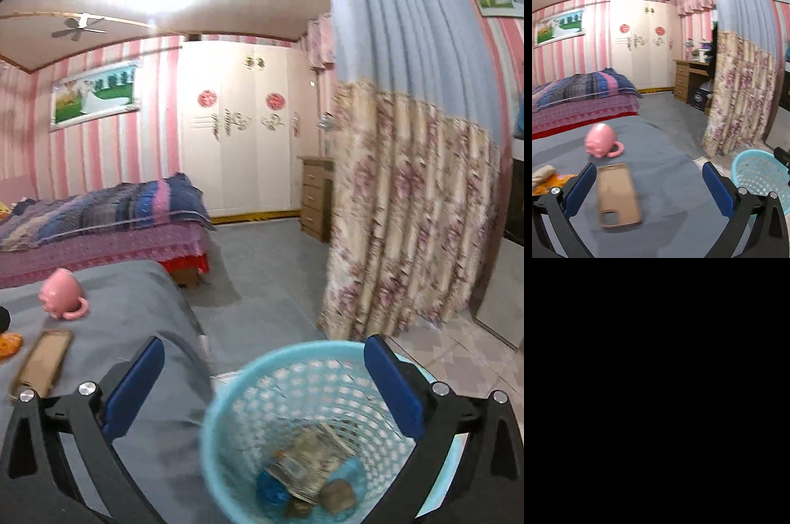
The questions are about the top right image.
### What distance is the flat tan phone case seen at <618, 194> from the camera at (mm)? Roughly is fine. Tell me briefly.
Around 224 mm.

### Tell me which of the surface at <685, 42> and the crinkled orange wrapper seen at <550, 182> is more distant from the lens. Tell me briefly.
the surface at <685, 42>

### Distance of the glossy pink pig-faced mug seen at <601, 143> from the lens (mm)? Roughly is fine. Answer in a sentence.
I'd estimate 297 mm.

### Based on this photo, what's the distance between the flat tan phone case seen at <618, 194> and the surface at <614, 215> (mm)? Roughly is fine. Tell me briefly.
About 47 mm apart.

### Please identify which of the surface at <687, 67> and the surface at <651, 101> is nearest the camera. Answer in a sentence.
The surface at <687, 67> is nearer.

